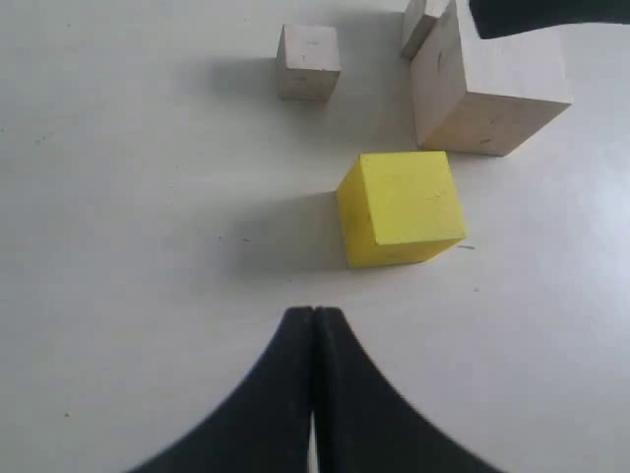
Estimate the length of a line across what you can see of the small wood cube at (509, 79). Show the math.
True span ≈ 11.9 cm
Opposite edges: (412, 71), (568, 85)
Span in the image = √((568 − 412)² + (85 − 71)²) = 157 px
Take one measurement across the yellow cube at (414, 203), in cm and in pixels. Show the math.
True span ≈ 8.0 cm
Opposite edges: (341, 216), (457, 196)
Span in the image = √((457 − 341)² + (216 − 196)²) = 118 px
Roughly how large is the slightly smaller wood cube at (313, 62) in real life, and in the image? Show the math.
True span ≈ 4.7 cm
Opposite edges: (276, 61), (339, 64)
Span in the image = √((339 − 276)² + (64 − 61)²) = 63 px
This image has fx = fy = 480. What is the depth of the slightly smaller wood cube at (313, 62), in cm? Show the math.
Depth = focal length × true span ÷ span in the image = 480 × 4.7 ÷ 63 = 35.8 cm
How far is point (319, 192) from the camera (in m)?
0.354
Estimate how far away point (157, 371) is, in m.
0.290
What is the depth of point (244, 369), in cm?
30.0
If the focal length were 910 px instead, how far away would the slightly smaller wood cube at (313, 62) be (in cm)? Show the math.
Depth = focal length × true span ÷ span in the image = 910 × 4.7 ÷ 63 = 67.9 cm
